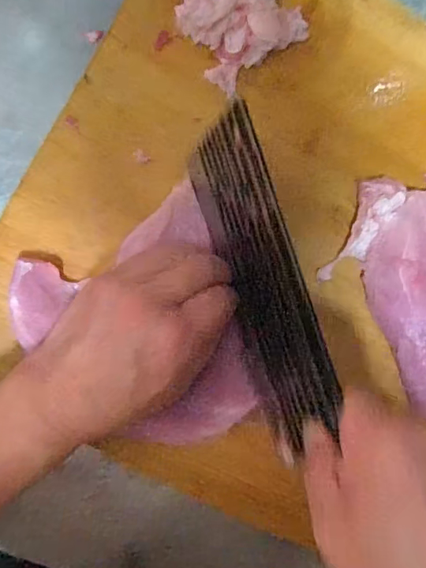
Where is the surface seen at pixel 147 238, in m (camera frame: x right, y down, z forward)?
(-0.040, -0.028, 0.304)

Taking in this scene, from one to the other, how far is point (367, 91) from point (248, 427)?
9.54 inches

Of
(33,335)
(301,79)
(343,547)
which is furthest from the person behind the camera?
(301,79)

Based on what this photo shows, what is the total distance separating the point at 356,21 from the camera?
341mm

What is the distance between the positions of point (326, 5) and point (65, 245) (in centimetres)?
24.0

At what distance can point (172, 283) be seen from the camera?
10.21 inches

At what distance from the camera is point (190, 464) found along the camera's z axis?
1.062 ft

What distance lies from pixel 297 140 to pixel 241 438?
0.20 metres

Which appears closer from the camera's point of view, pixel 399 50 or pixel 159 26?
pixel 159 26

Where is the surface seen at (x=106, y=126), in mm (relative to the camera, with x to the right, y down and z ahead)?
(-67, -99, 307)

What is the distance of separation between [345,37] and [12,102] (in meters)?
0.23

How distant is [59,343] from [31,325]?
3.5cm

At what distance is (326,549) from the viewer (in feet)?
0.73

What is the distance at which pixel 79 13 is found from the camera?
1.110ft

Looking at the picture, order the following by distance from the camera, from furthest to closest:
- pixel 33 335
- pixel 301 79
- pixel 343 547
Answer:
pixel 301 79
pixel 33 335
pixel 343 547

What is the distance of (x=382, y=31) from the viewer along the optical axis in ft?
1.14

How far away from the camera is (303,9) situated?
33.0 cm

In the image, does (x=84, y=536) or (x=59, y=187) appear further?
(x=84, y=536)

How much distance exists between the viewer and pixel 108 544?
1.171 ft

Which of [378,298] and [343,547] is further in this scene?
[378,298]

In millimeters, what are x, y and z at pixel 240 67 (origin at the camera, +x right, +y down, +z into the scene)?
(18, -143, 323)

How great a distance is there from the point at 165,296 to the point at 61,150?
123mm

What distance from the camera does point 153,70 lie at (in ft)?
1.03
